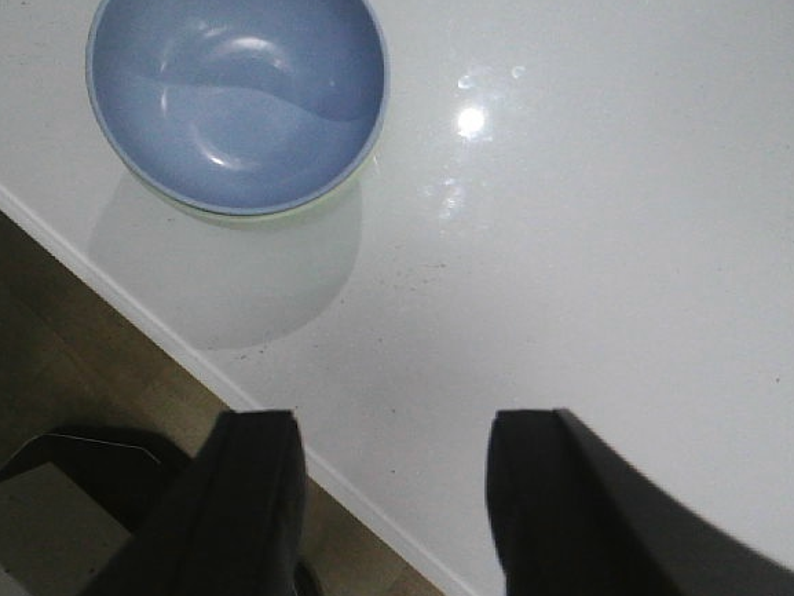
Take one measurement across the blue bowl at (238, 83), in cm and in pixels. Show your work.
Real span ≈ 13.5 cm
Opposite edges: (88, 90), (383, 90)
Apparent span = 383 − 88 = 295 px
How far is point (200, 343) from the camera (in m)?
0.350
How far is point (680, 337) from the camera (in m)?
0.360
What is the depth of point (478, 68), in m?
0.410
